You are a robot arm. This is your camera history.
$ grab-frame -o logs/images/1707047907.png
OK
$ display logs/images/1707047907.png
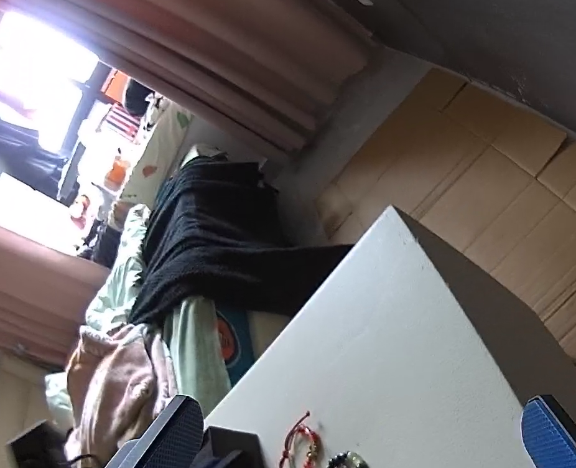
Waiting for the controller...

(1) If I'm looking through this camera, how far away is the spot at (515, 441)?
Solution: about 0.16m
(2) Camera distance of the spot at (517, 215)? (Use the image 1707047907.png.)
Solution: about 0.69m
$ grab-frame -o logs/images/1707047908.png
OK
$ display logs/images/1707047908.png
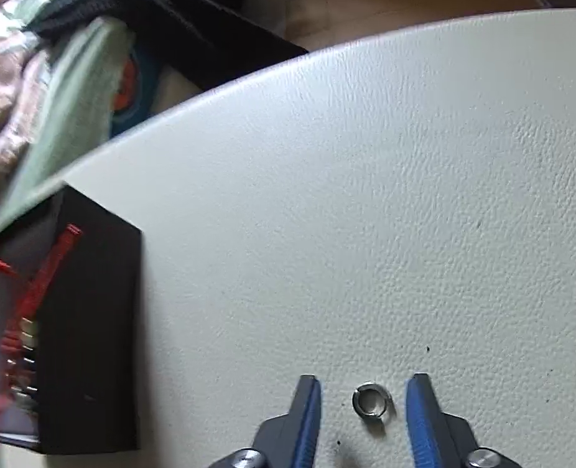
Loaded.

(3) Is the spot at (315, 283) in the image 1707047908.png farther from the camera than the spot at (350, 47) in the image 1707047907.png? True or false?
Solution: false
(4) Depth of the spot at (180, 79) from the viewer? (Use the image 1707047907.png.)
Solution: about 1.41m
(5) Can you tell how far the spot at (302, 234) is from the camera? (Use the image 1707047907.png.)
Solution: about 1.42m
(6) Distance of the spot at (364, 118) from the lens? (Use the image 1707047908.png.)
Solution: about 0.17m
